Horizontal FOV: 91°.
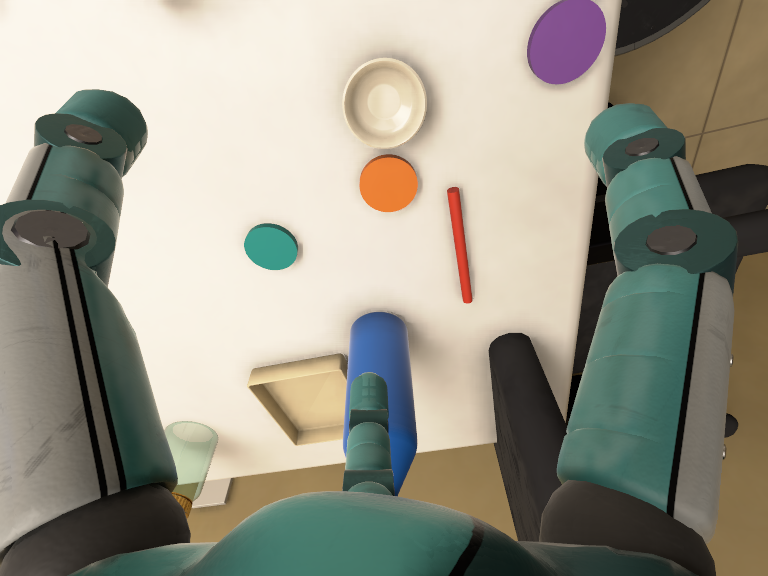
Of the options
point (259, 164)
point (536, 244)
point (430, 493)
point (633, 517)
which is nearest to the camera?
point (633, 517)

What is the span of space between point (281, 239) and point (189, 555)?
1.236 ft

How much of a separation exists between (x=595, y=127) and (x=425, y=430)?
0.639 m

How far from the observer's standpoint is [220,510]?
3.324 ft

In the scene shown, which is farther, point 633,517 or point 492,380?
point 492,380

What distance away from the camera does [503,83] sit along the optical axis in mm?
314

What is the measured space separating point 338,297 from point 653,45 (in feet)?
3.543

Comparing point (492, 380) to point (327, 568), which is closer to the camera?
point (327, 568)

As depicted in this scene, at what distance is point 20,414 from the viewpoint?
0.048 metres

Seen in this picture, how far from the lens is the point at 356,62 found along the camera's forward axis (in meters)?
0.302

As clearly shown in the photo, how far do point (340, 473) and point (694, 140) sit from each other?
1.390m

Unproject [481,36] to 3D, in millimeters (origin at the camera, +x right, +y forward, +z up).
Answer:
(76, 293, 195)

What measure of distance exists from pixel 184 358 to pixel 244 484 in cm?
69.5

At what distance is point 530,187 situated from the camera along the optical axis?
0.375 m

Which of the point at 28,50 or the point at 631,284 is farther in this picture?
the point at 28,50

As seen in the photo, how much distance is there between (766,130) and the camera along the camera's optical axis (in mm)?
1093

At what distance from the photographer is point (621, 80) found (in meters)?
1.001

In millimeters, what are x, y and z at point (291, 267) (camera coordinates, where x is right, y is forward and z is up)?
(-106, 433, 24)

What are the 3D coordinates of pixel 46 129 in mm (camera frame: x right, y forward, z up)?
(-73, 82, 34)

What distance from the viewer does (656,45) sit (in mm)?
951

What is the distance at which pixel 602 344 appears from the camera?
0.064 m

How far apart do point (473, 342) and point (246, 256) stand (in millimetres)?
316

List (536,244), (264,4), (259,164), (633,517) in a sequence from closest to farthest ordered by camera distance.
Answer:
1. (633,517)
2. (264,4)
3. (259,164)
4. (536,244)
